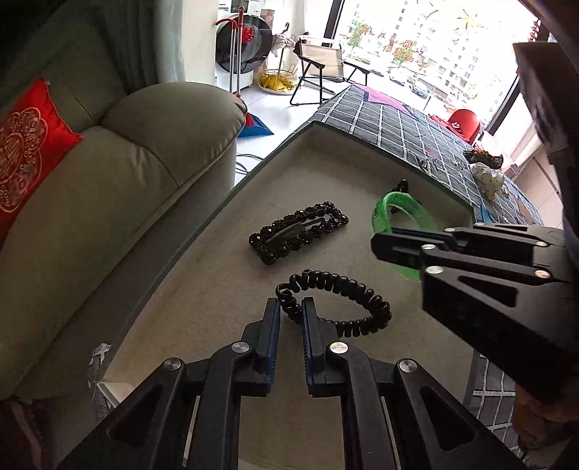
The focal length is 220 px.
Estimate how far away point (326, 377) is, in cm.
6.5
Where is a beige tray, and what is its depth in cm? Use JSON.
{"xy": [217, 289], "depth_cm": 13.7}
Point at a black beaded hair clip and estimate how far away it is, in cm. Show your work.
Location: (299, 235)
Opposite edges: (289, 214), (305, 244)
Apparent size = √((305 − 289)² + (244 − 214)²) = 34 px
Actual size ≈ 2.6 cm
Distance from the camera = focal length × actual size / apparent size = 220 × 2.6 / 34 = 16.8 cm
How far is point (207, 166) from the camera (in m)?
0.39
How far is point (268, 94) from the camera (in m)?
1.54
